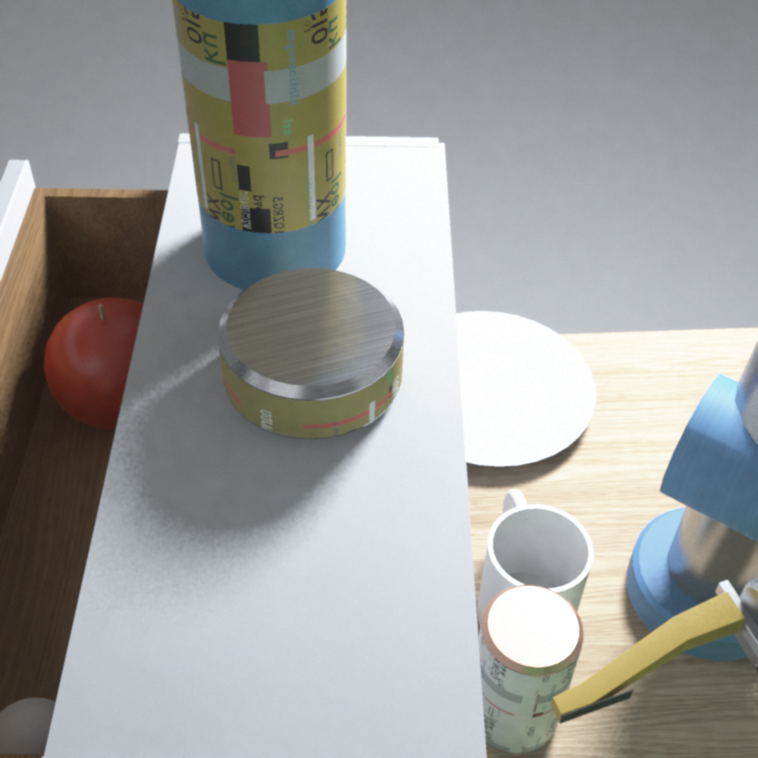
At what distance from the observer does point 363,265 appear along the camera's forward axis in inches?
22.38

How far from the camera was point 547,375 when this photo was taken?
100.1 cm

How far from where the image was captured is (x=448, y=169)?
2.283 m

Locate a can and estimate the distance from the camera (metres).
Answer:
(311,352), 0.475 metres

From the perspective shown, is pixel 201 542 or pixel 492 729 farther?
pixel 492 729

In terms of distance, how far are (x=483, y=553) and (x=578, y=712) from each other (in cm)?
34.9

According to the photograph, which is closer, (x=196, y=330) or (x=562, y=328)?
(x=196, y=330)

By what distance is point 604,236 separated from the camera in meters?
2.139

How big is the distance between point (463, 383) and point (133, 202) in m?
0.424

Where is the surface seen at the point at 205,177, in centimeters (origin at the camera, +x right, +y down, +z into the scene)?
(-8.3, -9.6, 51.4)

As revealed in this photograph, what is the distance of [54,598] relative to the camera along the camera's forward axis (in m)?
0.557

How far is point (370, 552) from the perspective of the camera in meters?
0.445

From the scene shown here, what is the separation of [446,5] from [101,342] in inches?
94.29

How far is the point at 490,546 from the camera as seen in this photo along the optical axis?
0.769m

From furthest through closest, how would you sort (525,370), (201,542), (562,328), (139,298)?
(562,328) → (525,370) → (139,298) → (201,542)

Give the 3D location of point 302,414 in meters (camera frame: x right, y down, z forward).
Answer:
(-0.034, 0.015, 0.468)

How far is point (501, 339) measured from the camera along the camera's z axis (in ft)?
3.371

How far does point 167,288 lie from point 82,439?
0.130 metres
